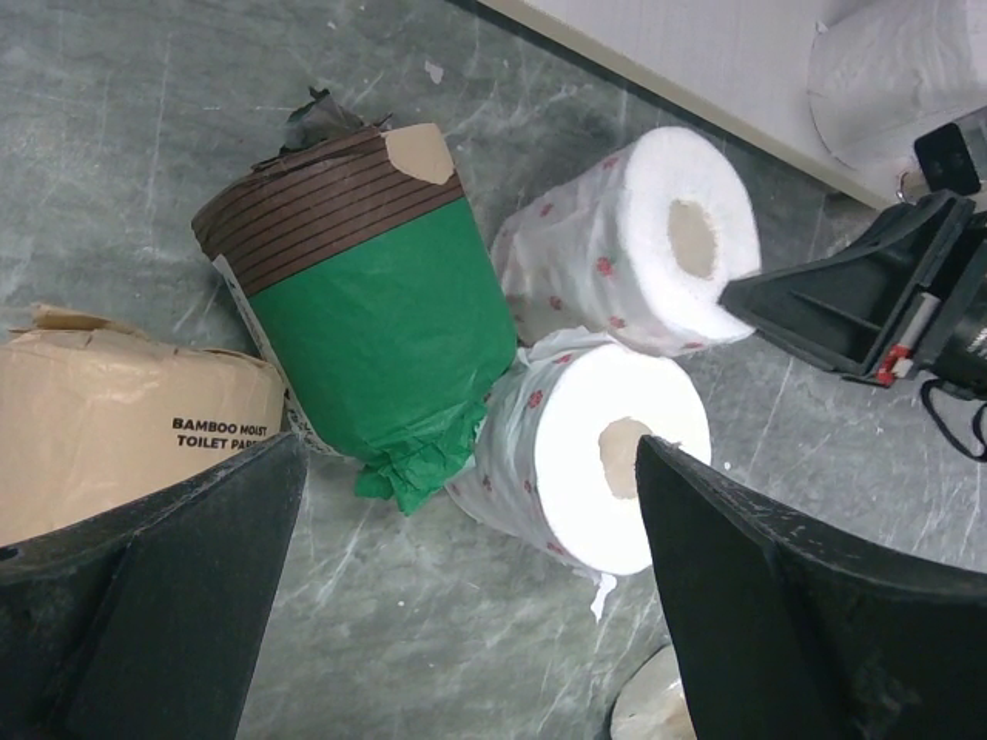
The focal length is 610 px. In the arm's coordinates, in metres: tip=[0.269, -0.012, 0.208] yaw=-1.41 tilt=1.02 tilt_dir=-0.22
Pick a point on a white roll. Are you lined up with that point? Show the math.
White roll: at (549, 477)
Spot straight below the gripper: (357, 429)
Gap right in the picture ≈ 0.079 m
Gap up in the picture ≈ -0.022 m
Picture right, in the arm's axes = (cos(yaw), sin(yaw)) = (cos(-1.41), sin(-1.41)) = (0.160, -0.987)
Picture up, in the arm's axes = (-sin(yaw), cos(yaw)) = (0.987, 0.160)
Move = gap right * picture right + gap up * picture up = 0.079 * (0.160, -0.987) + (-0.022) * (0.987, 0.160) = (-0.009, -0.081) m
Target = tip + move = (0.269, -0.012) + (-0.009, -0.081) = (0.260, -0.093) m
Distance to move = sqrt((-0.009)^2 + (-0.081)^2) = 0.081 m
Lined up (within 0.02 m)? 0.081 >= 0.02, so no
